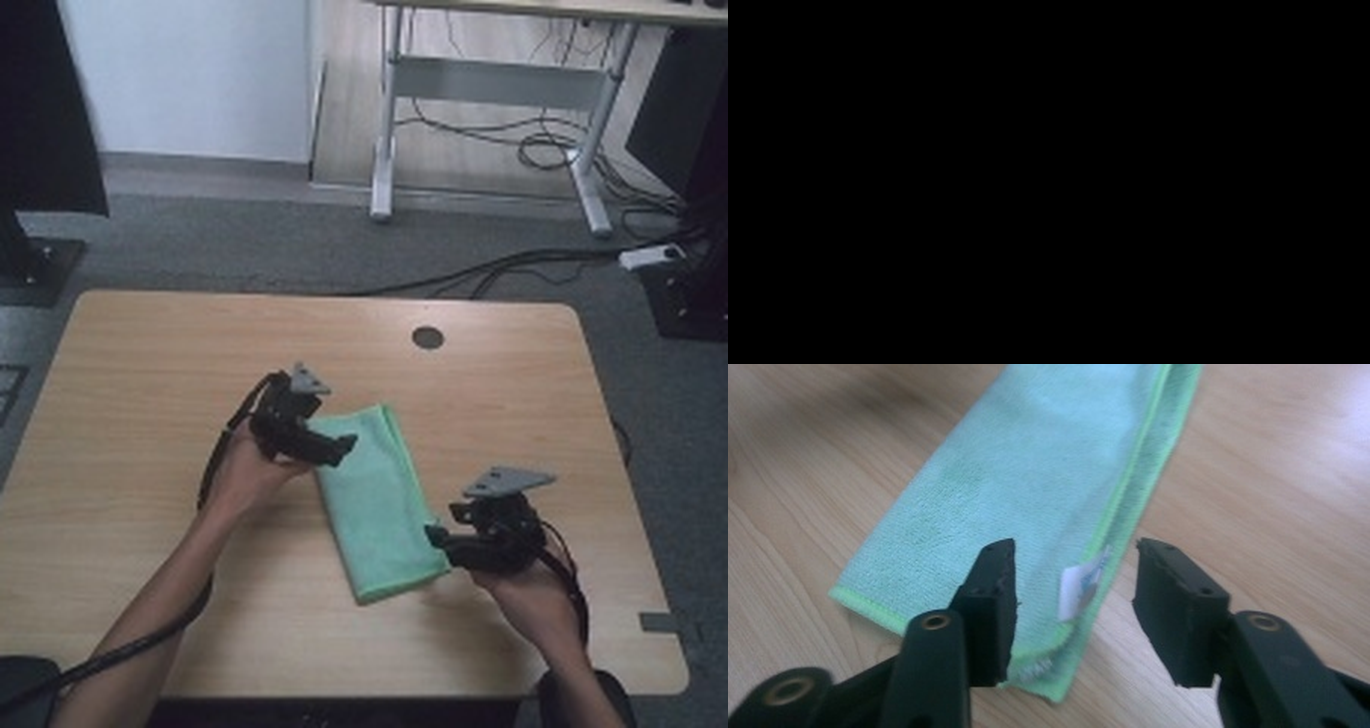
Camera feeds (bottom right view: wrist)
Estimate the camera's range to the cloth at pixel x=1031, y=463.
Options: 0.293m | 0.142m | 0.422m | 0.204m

0.204m

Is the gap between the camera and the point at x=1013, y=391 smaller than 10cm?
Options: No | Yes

No

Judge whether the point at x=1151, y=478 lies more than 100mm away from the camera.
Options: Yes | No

Yes

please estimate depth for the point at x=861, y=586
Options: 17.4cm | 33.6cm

17.4cm

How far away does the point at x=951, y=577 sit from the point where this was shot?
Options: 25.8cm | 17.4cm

17.4cm

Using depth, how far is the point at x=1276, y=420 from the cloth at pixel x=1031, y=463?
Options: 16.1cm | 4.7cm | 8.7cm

16.1cm

